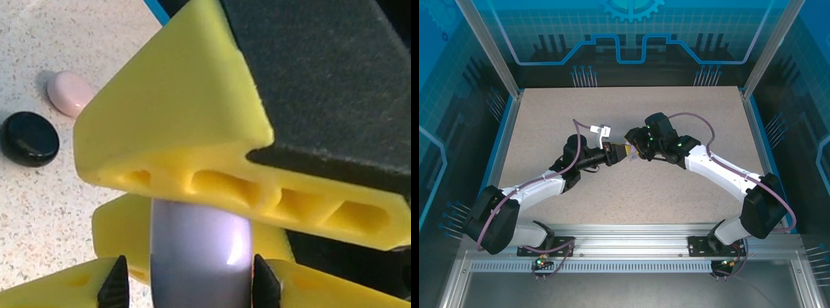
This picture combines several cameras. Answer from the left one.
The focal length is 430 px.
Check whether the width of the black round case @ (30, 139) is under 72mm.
yes
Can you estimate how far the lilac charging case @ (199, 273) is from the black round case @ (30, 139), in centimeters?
28.1cm
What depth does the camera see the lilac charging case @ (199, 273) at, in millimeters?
85mm
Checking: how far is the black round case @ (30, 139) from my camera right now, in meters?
0.336m
